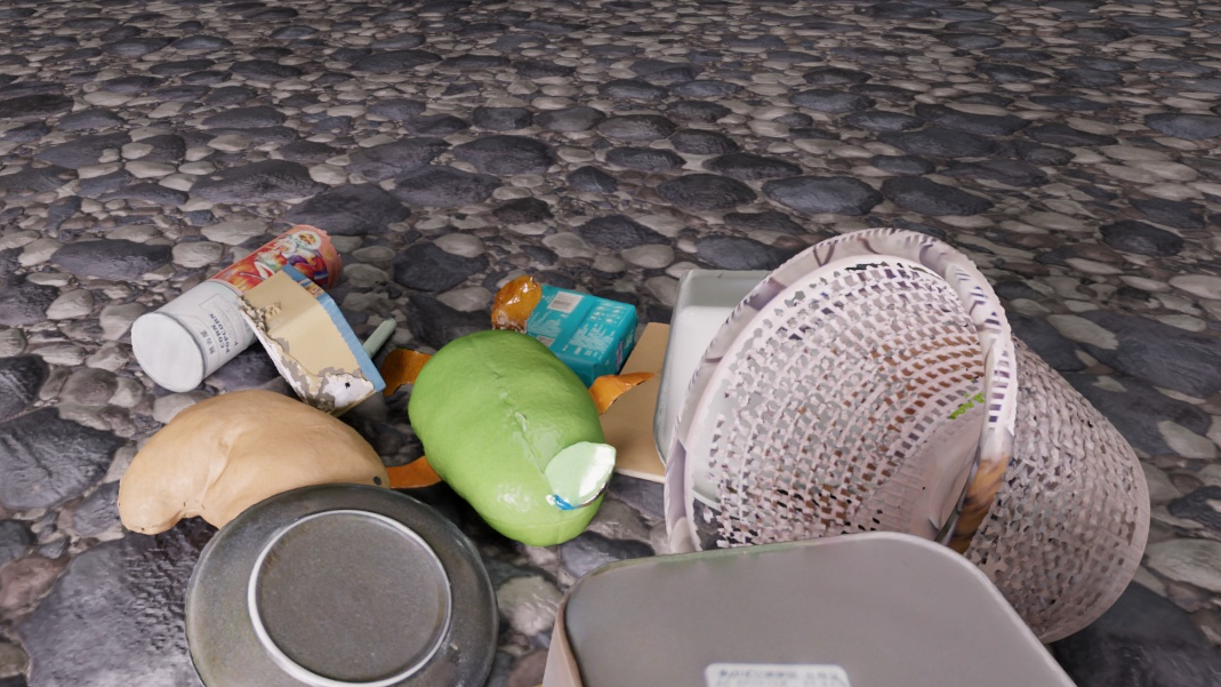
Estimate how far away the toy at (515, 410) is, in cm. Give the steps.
Edge pixels: (382, 364), (616, 468)
Actual size: about 18.4 cm
Apparent size = sqrt((616 - 382)^2 + (468 - 364)^2) = 256 px
Focal length: about 1050 px
Depth = focal length * actual size / apparent size = 1050 * 18.4 / 256 = 75.5 cm
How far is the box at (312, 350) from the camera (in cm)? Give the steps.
Edge pixels: (269, 277), (353, 408)
Actual size: about 12.1 cm
Apparent size = sqrt((353 - 269)^2 + (408 - 277)^2) = 156 px
Depth = focal length * actual size / apparent size = 1050 * 12.1 / 156 = 81.4 cm
